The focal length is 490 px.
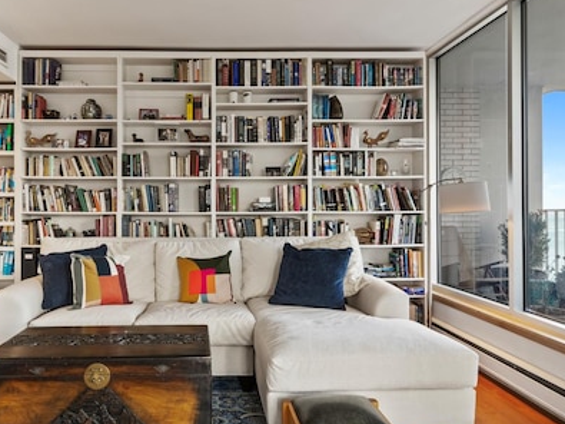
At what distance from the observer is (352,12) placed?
3.78 meters

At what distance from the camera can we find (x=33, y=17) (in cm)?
361

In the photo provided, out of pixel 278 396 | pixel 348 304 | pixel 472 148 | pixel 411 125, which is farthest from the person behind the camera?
pixel 411 125

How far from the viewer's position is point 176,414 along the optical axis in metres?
1.96

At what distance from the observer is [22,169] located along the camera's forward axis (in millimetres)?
4152

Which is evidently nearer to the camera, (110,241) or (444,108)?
(110,241)

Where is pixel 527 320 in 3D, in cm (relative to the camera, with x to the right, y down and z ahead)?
(157, 70, 330)

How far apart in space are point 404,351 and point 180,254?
74.9 inches

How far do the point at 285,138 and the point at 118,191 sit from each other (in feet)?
5.22

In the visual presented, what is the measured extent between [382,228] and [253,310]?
73.9 inches

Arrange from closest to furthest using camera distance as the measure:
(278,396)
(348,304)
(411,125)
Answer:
(278,396), (348,304), (411,125)

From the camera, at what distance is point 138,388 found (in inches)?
76.9

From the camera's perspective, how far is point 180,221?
178 inches

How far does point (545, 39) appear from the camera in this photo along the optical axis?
3.34 meters

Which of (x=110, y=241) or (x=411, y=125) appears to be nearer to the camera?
(x=110, y=241)

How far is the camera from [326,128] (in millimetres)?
4585

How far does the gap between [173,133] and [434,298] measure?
2.80 meters

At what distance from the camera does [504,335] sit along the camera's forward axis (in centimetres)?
341

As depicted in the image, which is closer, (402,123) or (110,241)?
(110,241)

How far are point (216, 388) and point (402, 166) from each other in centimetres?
286

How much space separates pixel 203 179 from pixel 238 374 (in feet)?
6.79

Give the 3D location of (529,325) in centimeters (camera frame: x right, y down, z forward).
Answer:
(154, 72, 321)

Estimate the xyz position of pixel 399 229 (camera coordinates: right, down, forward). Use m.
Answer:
(1.07, 0.17, 4.66)
